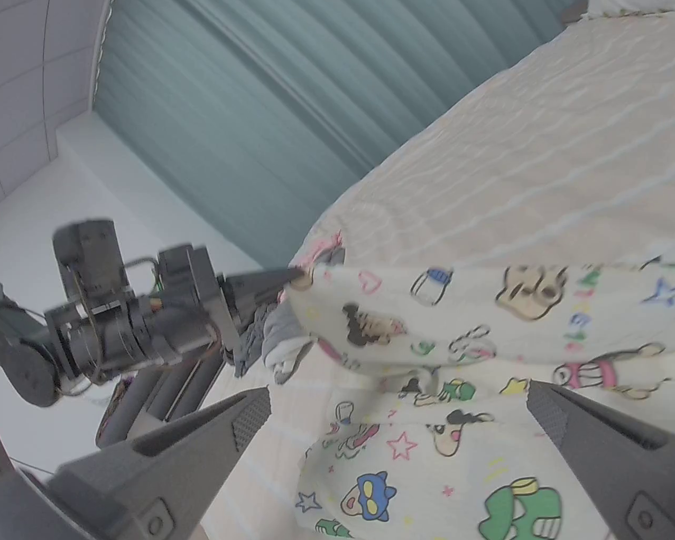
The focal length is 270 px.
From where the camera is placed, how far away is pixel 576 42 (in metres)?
0.412

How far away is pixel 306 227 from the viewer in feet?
7.105

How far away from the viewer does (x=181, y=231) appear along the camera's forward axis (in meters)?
2.407

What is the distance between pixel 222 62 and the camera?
1435 mm

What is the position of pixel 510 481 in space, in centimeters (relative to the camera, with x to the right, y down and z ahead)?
(9.4, 12.7, 11.7)

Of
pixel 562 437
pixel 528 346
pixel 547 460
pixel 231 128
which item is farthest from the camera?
pixel 231 128

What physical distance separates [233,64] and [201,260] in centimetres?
183.6

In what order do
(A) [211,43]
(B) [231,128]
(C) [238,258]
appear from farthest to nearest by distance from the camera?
(C) [238,258] > (B) [231,128] > (A) [211,43]

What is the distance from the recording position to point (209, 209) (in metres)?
2.426

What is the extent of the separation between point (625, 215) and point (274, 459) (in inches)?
19.86

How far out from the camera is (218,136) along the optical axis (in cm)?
184.5

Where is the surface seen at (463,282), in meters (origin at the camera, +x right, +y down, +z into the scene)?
(0.084, 0.009, 0.171)

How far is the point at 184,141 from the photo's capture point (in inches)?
78.32

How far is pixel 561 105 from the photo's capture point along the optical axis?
0.322 meters

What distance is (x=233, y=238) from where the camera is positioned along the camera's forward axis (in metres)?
2.580

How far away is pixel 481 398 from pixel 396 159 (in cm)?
105.5

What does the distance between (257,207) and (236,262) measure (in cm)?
67.6

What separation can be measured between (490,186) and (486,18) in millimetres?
1226

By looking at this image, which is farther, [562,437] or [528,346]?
[528,346]

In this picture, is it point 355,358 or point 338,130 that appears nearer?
point 355,358

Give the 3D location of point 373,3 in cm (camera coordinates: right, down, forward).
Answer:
(11.3, -129.0, 97.7)

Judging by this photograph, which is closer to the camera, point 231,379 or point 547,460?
point 547,460
